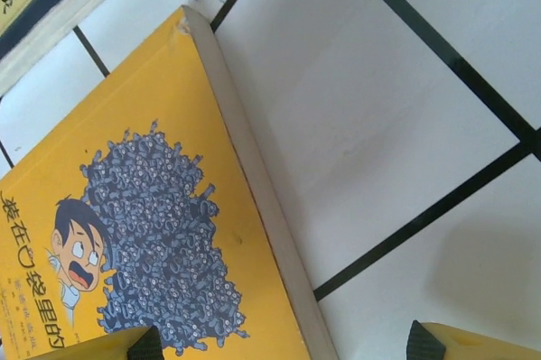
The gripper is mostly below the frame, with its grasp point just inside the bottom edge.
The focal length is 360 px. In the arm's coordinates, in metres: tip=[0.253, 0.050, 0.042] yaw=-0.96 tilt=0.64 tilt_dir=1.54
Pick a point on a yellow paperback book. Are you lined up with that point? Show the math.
Yellow paperback book: pixel (141, 235)
Going straight down, the gripper lands at: (333, 304)
Gap right in the image ≈ -0.074 m
Gap up in the image ≈ 0.021 m
Image right, in the arm's axes = (cos(yaw), sin(yaw)) = (cos(-0.96), sin(-0.96)) = (0.574, -0.819)
Image up, in the arm's axes = (-sin(yaw), cos(yaw)) = (0.819, 0.574)
Move = gap right × image right + gap up × image up = -0.074 × (0.574, -0.819) + 0.021 × (0.819, 0.574) = (-0.025, 0.073) m
Goal = tip + move = (0.253, 0.050) + (-0.025, 0.073) = (0.228, 0.123) m
Distance to move = √((-0.025)² + 0.073²) = 0.077 m
Lined up (within 0.02 m)? 0.077 ≥ 0.02, so no
